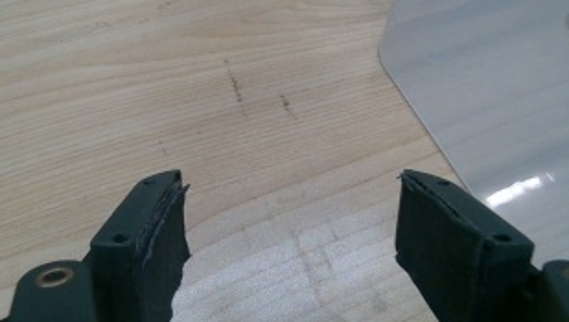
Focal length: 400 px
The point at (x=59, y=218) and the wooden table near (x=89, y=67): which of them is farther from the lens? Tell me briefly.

The wooden table near (x=89, y=67) sits farther back.

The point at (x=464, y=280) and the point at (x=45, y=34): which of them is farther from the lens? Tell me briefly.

The point at (x=45, y=34) sits farther back.

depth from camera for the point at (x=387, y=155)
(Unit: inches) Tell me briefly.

It's 7 inches away.

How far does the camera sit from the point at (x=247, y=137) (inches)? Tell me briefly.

Roughly 8 inches from the viewpoint.

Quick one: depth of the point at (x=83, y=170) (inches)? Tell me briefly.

Approximately 7 inches.

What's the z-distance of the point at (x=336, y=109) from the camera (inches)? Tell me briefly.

It's about 8 inches away.

